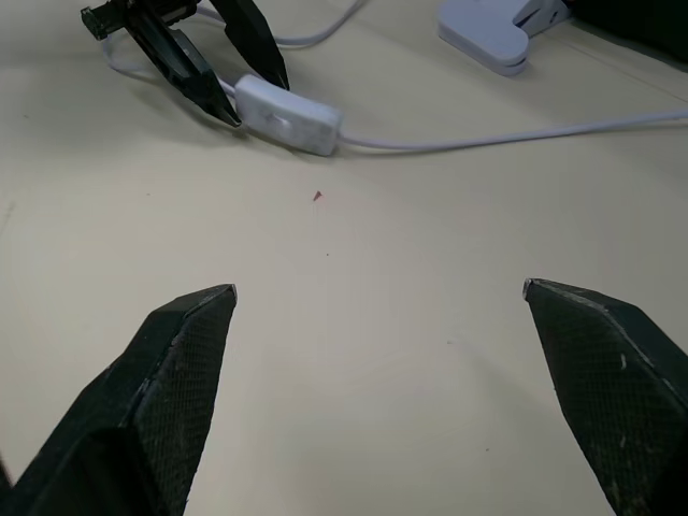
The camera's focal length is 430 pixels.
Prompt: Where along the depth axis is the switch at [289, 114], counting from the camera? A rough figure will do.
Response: ~232 millimeters

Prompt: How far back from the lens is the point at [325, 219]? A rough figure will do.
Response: ~234 millimeters

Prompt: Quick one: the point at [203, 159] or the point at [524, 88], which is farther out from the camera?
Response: the point at [524, 88]

